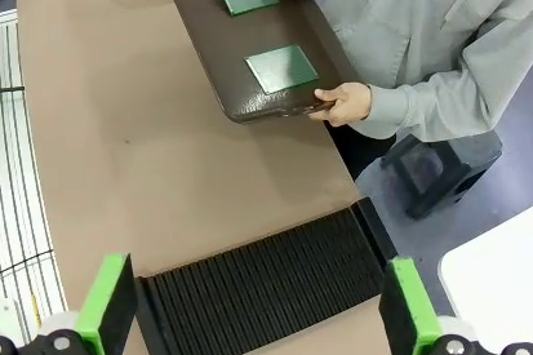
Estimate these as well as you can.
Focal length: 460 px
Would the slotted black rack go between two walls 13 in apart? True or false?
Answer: true
